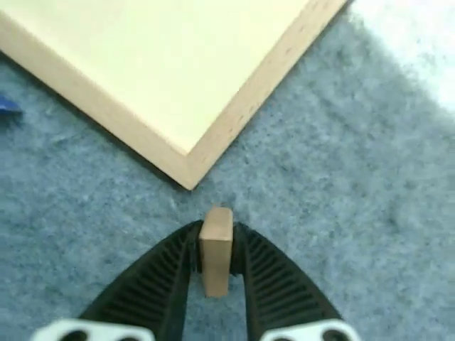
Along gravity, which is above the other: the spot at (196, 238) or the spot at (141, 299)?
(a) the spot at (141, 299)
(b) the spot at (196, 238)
a
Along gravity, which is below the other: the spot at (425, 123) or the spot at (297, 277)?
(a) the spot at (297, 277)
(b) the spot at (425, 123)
b
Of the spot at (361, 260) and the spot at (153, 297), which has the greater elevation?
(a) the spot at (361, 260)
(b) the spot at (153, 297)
b
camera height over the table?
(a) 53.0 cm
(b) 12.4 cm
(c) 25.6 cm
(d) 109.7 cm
b
